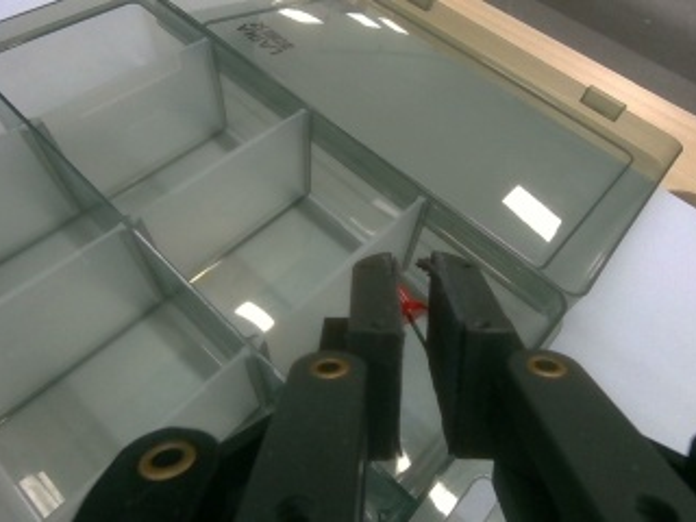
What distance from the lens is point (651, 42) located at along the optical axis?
1468 mm

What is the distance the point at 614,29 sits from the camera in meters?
1.49

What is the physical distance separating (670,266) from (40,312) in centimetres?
21.2

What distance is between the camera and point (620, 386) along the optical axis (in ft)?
0.51

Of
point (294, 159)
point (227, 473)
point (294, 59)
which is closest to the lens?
point (227, 473)

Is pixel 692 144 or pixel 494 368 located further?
pixel 692 144

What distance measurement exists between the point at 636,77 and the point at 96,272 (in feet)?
5.38

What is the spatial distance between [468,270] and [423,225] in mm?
56

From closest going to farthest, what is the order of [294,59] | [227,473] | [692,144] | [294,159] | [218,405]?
[227,473]
[218,405]
[294,159]
[294,59]
[692,144]

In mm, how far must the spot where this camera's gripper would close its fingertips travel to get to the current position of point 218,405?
54

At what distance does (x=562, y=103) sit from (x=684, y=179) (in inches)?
3.13

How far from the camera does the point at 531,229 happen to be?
18.5 centimetres

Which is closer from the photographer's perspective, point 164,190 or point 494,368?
point 494,368

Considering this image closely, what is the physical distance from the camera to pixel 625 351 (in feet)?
0.53

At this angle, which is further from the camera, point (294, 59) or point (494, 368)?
point (294, 59)

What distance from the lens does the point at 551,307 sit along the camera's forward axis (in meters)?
0.13

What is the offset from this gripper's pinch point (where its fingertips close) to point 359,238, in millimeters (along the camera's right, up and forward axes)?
(-9, 15, 63)

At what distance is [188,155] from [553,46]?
0.23 meters

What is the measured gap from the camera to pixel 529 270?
0.423 ft

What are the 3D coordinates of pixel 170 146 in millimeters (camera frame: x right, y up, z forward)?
(-67, 44, 183)

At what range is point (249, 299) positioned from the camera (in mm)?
160

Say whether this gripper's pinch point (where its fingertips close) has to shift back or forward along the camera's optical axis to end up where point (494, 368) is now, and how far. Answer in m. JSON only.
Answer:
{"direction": "back", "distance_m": 0.039}

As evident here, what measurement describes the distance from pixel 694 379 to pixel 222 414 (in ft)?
0.51

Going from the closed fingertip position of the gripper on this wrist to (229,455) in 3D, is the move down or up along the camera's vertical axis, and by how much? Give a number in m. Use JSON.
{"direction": "down", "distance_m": 0.019}

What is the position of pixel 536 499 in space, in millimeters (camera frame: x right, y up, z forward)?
(25, -31, 61)

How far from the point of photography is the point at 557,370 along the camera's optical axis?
0.217 ft

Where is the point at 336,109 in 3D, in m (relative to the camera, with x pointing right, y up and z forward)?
(-0.005, 0.067, 0.210)
